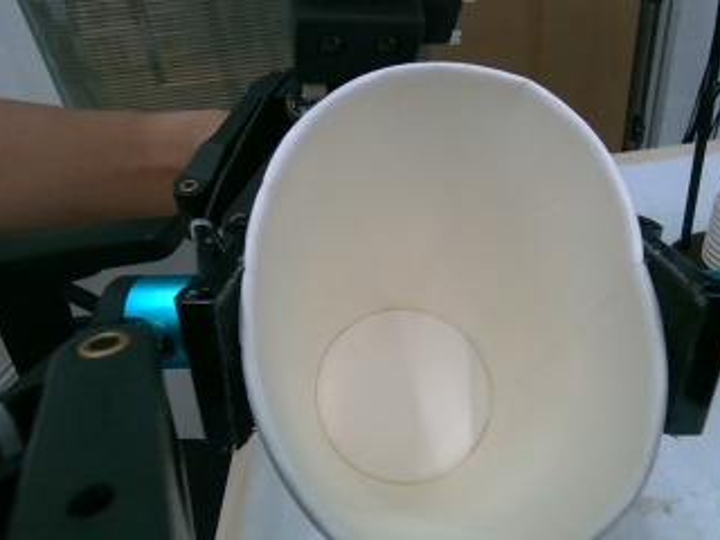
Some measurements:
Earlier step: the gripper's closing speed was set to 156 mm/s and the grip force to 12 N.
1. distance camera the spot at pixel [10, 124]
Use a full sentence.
Relative to the camera, the spot at pixel [10, 124] sits at a depth of 31.0 centimeters.
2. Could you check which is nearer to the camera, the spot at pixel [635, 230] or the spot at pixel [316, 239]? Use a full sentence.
Between the spot at pixel [635, 230] and the spot at pixel [316, 239], the one closer to the camera is the spot at pixel [635, 230].
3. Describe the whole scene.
A black robotic gripper holds an open white paper cup, seen from above so that its empty inside faces the camera. A person's arm reaches in from the left, next to black mechanical parts and a bright blue metallic piece. Behind the cup are a pale table surface, a brown panel and what looks like a slatted blind.
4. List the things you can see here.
A white paper cup, black gripper parts, a blue metallic piece, a person's arm, a pale table and a brown panel.
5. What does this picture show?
It shows an empty white paper cup held between the black jaws of a gripper, with a person's arm at the left.
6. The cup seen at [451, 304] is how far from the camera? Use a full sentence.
In camera coordinates, the cup seen at [451, 304] has a depth of 16.7 centimeters.
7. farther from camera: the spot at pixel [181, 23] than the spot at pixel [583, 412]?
Yes
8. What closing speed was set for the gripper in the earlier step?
156 mm/s
